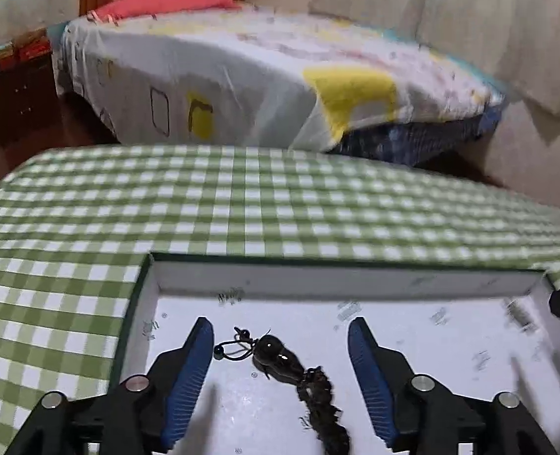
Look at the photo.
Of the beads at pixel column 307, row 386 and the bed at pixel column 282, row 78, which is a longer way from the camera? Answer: bed
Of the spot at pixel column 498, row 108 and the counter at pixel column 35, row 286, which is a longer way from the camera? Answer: spot at pixel column 498, row 108
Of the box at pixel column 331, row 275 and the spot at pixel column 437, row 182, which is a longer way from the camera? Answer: spot at pixel column 437, row 182
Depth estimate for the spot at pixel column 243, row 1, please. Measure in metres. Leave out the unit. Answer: 2.096
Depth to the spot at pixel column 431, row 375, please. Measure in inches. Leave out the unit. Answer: 6.2
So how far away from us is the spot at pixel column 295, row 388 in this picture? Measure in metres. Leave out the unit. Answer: 0.147
